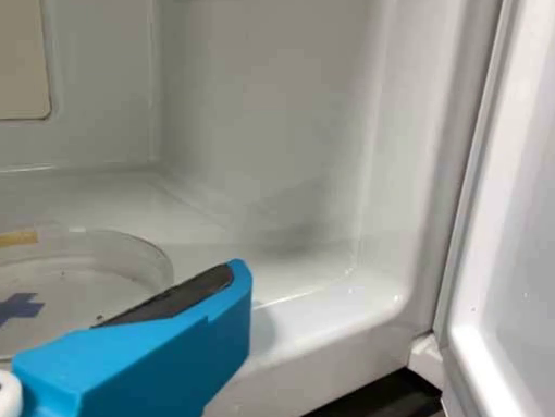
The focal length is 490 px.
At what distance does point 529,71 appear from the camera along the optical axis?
146mm

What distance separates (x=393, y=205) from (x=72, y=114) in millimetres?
247

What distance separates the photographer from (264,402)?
171 millimetres

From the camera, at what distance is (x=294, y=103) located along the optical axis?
247mm

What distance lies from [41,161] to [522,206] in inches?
12.27

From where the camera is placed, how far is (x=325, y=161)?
0.765 feet

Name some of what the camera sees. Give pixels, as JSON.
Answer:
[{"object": "blue cross", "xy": [4, 310]}]

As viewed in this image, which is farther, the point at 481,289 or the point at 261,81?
the point at 261,81

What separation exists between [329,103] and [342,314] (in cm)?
9.5

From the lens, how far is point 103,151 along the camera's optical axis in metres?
0.364

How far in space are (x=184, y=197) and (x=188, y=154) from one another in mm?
32

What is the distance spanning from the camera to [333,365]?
190mm

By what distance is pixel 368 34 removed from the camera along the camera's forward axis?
0.203 meters

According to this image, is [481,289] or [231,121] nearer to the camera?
[481,289]

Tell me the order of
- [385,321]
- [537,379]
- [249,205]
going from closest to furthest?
[537,379] → [385,321] → [249,205]

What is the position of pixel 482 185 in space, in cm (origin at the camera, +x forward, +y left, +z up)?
(16.2, -6.6, 0.7)

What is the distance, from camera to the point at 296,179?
25.3cm

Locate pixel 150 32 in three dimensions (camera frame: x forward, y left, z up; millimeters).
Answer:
(349, 90, 125)
